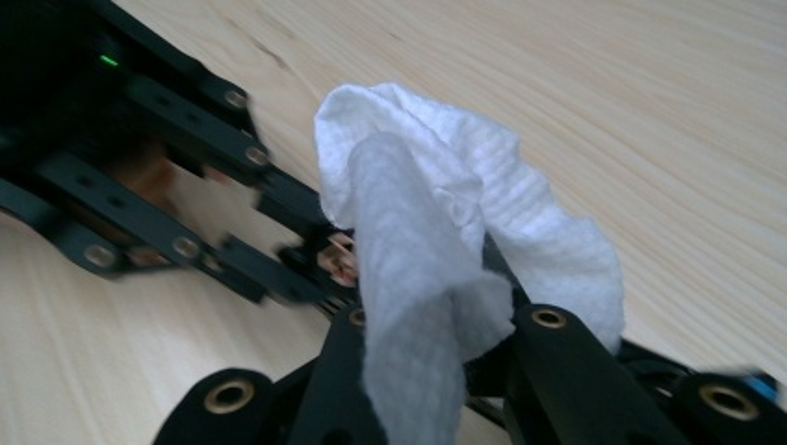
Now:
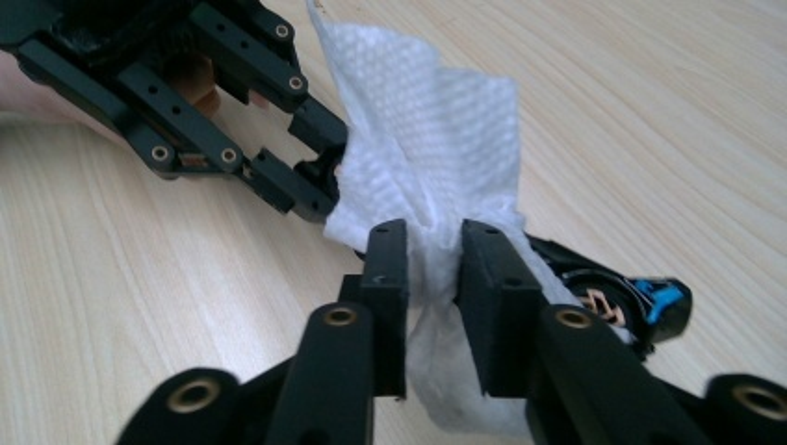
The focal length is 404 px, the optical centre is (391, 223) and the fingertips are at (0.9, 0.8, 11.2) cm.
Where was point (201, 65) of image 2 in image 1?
[148, 142]
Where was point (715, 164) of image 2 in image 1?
[716, 188]
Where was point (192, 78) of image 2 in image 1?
[140, 157]
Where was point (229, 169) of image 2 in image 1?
[186, 262]
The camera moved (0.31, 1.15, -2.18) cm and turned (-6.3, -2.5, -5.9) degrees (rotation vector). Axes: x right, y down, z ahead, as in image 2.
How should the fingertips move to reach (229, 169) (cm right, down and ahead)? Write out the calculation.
In image 1: (186, 262)
Lens distortion: small
Corrected for the turn = (186, 262) rotated by (6.3, 2.5, 5.9) degrees = (207, 197)
Parallax in y = 197 - 169 = 28 px
Pixels from centre = 197 - 223 = -26 px
Depth = (focal length × move down - pixels from centre × move ahead) / parallax = (404 × 1.15 - (-26) × (-2.18)) / 28 = (464.6 - 56.68) / 28 = 407.92 / 28 = 14.6 cm
Right of the camera = (x - centre x) × depth / focal length = (229 - 391) × 14.6 / 404 = -5.9 cm
Down from the camera = (y - centre y) × depth / focal length = (169 - 223) × 14.6 / 404 = -2.0 cm
From the fingertips = (right, down, depth) - fingertips = (-5.9, -2.0, 14.6) - (0.9, 0.8, 11.2) = (-6.8, -2.8, 3.4) cm
Between the fingers? no
